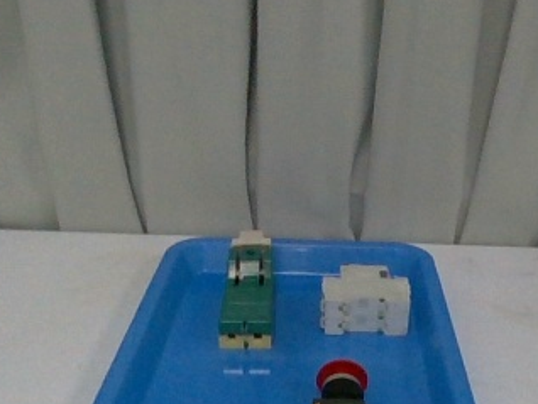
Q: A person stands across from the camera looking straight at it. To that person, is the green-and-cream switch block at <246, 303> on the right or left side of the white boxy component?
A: right
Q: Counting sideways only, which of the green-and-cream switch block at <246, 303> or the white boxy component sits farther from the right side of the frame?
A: the green-and-cream switch block
